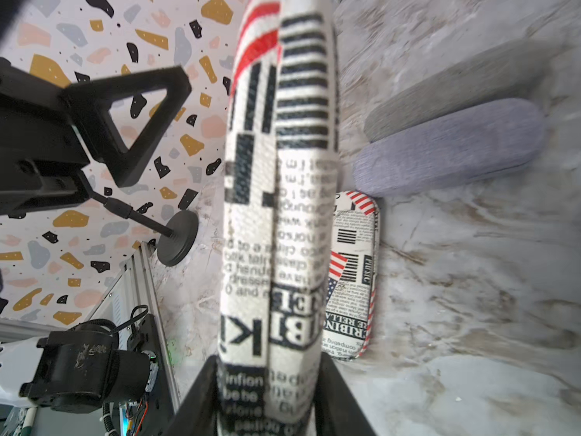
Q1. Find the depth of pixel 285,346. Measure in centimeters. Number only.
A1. 6.6

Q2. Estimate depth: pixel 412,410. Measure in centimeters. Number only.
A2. 21.6

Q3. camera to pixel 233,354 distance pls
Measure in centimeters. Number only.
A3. 6.6

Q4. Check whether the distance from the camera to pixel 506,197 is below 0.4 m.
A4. Yes.

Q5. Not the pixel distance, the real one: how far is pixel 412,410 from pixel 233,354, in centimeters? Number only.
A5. 21.5

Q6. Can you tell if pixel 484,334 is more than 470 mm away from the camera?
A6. No.

